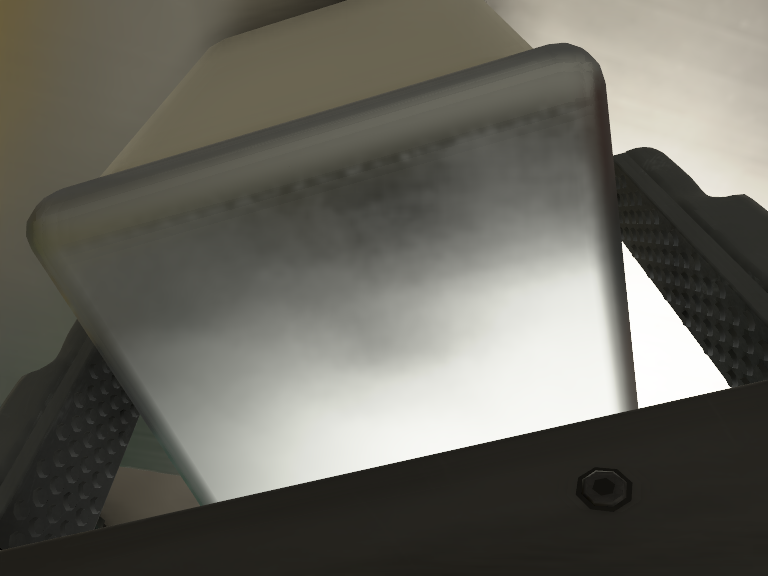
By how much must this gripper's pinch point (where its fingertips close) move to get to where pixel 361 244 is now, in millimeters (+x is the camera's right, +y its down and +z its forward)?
(-1, 0, -51)

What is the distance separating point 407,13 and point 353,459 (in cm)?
9.9

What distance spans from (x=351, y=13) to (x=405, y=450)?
0.369 ft

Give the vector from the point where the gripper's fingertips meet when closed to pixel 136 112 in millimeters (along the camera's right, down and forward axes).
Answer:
(-80, -52, 68)

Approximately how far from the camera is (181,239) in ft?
0.328

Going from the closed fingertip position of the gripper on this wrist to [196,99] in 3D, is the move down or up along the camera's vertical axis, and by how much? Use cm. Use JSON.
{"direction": "up", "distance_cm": 3.2}

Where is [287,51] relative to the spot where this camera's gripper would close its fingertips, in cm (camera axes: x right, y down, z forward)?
(-2.0, -4.8, 0.0)

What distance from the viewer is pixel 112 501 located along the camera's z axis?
1.433 feet

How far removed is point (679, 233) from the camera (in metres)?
0.111

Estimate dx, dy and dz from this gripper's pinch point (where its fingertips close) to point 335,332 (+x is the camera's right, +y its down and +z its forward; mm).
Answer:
(-5, 15, -42)

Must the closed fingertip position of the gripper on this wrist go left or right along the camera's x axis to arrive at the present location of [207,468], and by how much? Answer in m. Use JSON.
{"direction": "left", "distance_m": 0.031}

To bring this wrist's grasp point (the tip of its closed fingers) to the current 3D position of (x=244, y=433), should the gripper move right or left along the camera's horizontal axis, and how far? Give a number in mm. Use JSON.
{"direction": "left", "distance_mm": 23}

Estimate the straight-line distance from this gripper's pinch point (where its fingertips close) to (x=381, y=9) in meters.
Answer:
0.063

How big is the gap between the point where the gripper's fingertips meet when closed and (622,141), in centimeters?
12.6

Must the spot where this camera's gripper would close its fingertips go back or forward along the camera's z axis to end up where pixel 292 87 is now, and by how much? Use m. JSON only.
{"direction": "back", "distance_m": 0.030}

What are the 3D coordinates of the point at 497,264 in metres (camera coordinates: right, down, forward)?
(0.018, -0.004, 0.105)

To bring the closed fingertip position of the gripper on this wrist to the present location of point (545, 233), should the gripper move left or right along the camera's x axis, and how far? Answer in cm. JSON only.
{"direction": "right", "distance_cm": 2.8}

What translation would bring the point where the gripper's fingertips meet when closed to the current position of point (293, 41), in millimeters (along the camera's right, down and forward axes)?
(-19, -53, 8)

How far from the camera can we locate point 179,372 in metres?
0.114

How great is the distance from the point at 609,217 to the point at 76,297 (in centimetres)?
8.5
